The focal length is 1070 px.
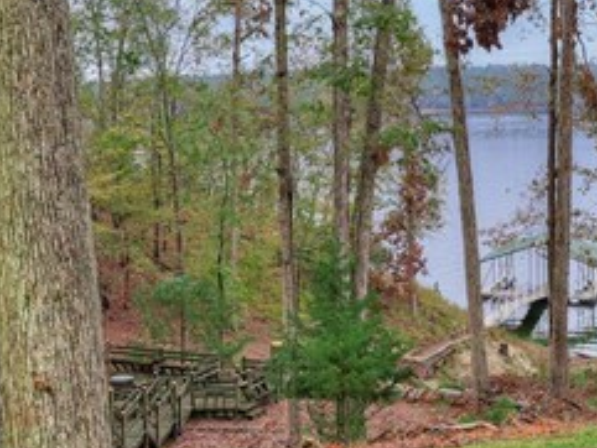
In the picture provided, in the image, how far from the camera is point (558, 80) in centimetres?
1568

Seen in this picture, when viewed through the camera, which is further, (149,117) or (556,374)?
(149,117)

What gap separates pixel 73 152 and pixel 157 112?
83.8 feet

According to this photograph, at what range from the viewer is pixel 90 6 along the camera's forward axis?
26.4 m

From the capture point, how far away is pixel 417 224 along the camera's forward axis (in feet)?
104

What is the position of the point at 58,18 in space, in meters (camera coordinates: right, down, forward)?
(-0.82, -0.70, 3.67)

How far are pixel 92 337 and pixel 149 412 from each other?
494 inches

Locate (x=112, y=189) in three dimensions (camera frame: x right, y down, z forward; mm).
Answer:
(-4844, -925, 28330)

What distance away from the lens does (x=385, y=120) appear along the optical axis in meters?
26.0

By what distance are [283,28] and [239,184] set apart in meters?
16.7

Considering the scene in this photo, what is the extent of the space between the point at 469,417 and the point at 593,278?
30.1m

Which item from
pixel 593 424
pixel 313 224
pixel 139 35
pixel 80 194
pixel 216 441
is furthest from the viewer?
pixel 313 224

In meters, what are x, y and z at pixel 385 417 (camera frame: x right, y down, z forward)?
(1.46, 3.23, 18.09)

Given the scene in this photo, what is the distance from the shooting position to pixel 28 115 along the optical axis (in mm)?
3588

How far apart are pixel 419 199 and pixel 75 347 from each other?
26.4 metres

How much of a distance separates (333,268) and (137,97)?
1818 cm

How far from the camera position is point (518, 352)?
84.3 feet

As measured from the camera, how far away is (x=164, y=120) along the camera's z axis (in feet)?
92.5

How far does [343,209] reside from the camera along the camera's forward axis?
14385 millimetres

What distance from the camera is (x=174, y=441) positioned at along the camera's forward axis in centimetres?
1734

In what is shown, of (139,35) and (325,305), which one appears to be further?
(139,35)

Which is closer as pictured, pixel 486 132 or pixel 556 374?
pixel 556 374

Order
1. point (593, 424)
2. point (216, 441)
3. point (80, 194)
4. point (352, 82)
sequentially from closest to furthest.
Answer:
point (80, 194), point (593, 424), point (352, 82), point (216, 441)
